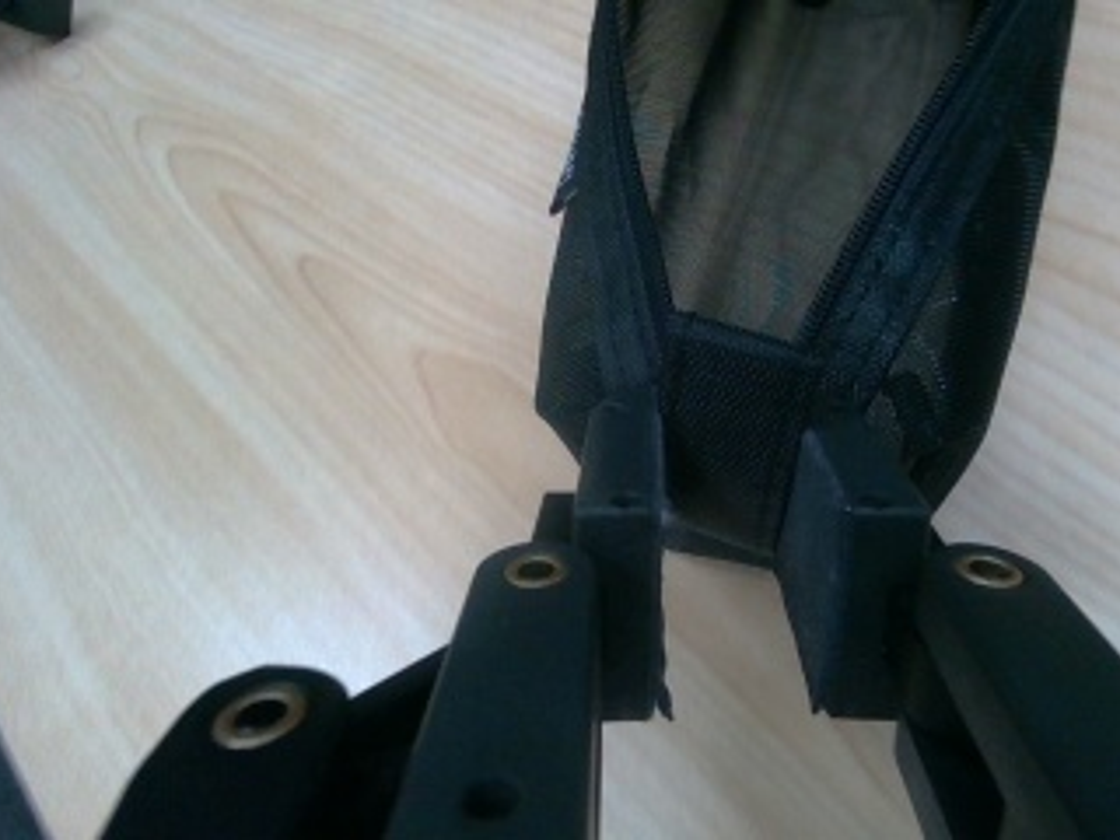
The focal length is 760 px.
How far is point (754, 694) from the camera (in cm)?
14.8
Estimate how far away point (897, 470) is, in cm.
8.1
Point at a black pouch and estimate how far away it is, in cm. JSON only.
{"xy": [869, 253], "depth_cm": 9.4}
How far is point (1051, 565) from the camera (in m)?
0.149
